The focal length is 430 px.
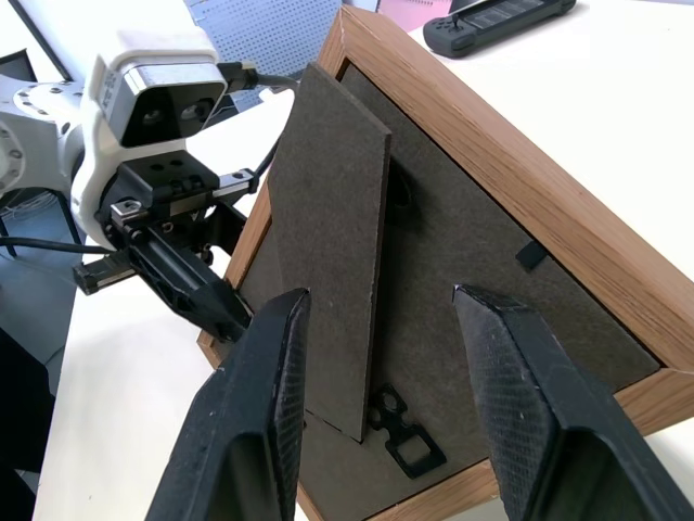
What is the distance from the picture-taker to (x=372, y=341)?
0.436 ft

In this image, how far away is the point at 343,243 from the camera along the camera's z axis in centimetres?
12.2

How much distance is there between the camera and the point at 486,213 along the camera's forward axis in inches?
4.03

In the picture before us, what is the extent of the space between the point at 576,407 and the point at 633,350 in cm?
4.0

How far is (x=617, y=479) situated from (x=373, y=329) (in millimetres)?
80

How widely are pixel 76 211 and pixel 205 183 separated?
64 mm

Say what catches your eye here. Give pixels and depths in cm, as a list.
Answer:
- fold-out prop (331, 216): 12.2 cm

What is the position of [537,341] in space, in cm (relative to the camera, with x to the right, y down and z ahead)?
(3.2, 1.4, 7.0)

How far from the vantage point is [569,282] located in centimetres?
9.3

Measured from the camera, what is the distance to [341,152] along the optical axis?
11.2cm

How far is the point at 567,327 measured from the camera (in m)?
0.095

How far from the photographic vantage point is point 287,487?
6.6 cm

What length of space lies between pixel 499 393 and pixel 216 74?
0.162m

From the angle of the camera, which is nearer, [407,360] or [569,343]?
[569,343]

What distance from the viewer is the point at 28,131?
21.9cm

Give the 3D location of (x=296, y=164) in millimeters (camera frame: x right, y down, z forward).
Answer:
(-14, -28, 126)

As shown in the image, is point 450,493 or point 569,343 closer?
point 569,343

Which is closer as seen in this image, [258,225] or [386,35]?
[386,35]
